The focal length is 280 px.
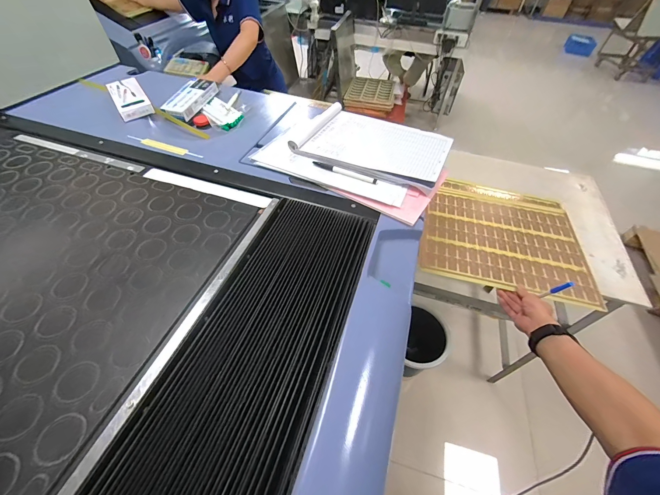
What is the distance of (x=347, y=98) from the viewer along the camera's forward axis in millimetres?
1925

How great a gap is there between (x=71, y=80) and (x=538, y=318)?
50.19 inches

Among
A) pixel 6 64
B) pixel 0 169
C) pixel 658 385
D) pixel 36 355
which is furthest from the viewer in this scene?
pixel 658 385

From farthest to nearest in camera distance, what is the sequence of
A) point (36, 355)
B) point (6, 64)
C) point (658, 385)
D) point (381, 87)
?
1. point (381, 87)
2. point (658, 385)
3. point (6, 64)
4. point (36, 355)

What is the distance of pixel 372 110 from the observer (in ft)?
6.254

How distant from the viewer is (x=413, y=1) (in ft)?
6.161

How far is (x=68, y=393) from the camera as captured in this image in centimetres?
29.7

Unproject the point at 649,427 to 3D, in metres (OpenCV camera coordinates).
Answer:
(0.376, 0.212, 0.333)

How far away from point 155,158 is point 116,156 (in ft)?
0.261

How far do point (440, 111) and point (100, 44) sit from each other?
2236 millimetres

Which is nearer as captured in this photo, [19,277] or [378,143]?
[19,277]

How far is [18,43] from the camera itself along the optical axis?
0.662 m

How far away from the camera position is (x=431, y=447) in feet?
3.450

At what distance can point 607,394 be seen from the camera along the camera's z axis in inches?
15.04

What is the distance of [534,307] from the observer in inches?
22.46

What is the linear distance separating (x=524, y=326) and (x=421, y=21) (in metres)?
2.193

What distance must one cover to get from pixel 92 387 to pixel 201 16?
1.756 meters

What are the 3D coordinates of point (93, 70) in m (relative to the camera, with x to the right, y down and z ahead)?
(-0.674, -0.505, 0.806)

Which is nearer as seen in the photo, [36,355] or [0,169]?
[36,355]

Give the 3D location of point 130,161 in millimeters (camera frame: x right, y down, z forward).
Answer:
(-393, -170, 556)

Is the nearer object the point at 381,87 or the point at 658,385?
the point at 658,385

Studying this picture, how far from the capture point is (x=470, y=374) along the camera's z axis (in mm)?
1183

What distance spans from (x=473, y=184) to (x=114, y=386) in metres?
0.986
